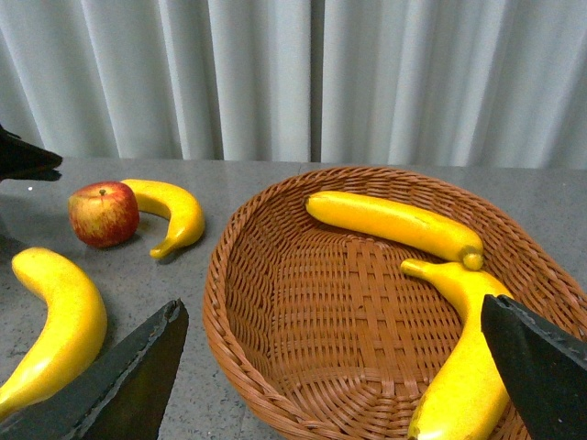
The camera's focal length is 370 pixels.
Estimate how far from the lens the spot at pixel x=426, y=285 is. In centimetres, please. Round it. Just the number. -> 33
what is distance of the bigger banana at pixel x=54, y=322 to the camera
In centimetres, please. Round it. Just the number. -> 26
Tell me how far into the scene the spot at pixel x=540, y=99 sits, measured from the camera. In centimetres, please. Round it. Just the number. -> 57
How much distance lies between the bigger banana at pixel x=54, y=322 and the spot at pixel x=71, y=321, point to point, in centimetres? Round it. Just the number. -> 1
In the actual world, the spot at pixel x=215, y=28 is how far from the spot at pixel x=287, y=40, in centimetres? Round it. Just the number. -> 11
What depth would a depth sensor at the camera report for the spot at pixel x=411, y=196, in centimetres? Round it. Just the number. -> 40
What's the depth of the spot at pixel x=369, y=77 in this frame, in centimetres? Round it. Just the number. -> 59
